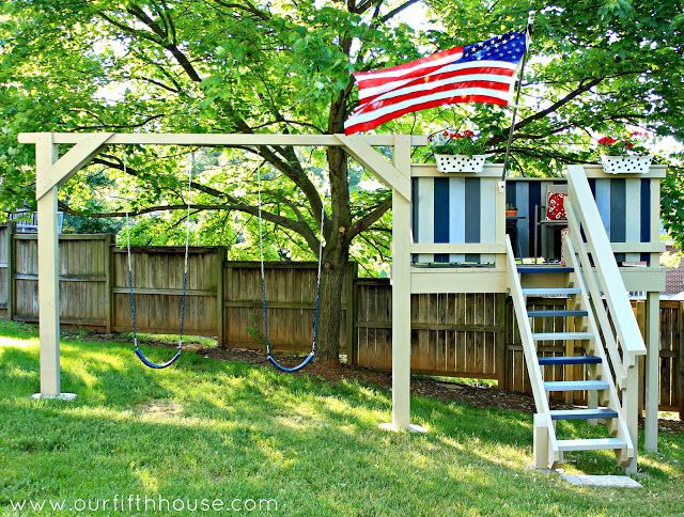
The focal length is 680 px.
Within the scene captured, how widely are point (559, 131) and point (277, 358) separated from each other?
5.11 meters

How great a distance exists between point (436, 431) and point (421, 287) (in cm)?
142

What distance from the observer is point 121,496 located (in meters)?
4.11

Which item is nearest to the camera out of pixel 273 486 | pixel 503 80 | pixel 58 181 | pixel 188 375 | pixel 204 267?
pixel 273 486

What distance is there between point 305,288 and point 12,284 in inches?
230

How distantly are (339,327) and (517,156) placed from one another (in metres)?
3.37

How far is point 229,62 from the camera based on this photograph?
687 cm

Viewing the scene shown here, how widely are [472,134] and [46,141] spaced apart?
441 cm

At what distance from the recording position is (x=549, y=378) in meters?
9.23

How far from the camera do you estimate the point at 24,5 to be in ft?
24.4

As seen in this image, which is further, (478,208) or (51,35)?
(51,35)

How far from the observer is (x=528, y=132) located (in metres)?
8.76

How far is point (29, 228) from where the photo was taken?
15.9m

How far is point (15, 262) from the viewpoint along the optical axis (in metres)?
12.4

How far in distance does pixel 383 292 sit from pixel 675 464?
14.8 feet

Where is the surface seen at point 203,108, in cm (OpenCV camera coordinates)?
(-140, -151, 684)

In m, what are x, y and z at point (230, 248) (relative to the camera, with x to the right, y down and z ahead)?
(-1.92, -0.17, 11.66)

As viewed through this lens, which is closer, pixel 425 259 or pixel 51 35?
pixel 425 259

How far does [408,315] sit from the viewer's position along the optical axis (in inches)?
261

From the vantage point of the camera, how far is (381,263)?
37.7 ft

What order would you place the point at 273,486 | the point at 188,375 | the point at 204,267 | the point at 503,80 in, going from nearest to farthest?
the point at 273,486, the point at 503,80, the point at 188,375, the point at 204,267

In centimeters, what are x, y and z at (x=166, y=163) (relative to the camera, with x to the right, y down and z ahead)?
(-259, -139, 998)

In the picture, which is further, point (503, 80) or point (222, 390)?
point (222, 390)
